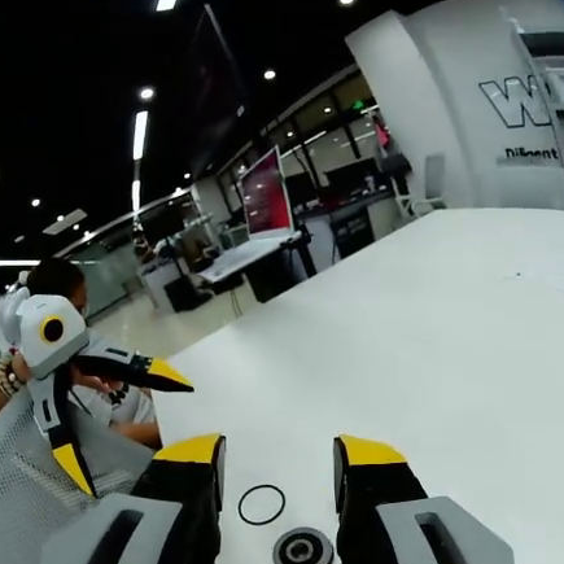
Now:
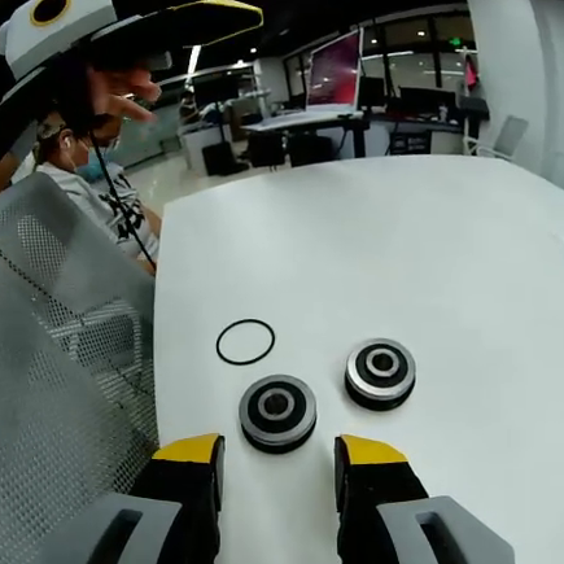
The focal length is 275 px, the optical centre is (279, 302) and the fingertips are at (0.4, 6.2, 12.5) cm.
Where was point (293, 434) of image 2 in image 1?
out of view
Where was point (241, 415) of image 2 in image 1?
[275, 561]
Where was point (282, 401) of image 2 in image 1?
[303, 547]
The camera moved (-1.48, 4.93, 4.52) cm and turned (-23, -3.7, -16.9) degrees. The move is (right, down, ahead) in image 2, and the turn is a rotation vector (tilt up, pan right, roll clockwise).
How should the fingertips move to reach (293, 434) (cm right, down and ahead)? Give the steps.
Match in image 1: out of view, so can't triangulate
Depth by eye ≈ 12.6 cm
Right of the camera ≈ 0.7 cm
Down from the camera ≈ 6.6 cm
Offset = (right, down, depth) − fingertips = (0.7, 6.6, 12.6) − (0.4, 6.2, 12.5) = (0.3, 0.4, 0.1) cm
Between the fingers? yes
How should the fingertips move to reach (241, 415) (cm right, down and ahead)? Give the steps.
Match in image 1: (275, 561)
Lens distortion: too large to triangulate
Depth by eye ≈ 13.7 cm
Right of the camera ≈ -2.0 cm
Down from the camera ≈ 6.1 cm
Offset = (right, down, depth) − fingertips = (-2.0, 6.1, 13.7) − (0.4, 6.2, 12.5) = (-2.4, -0.1, 1.2) cm
Between the fingers? maybe
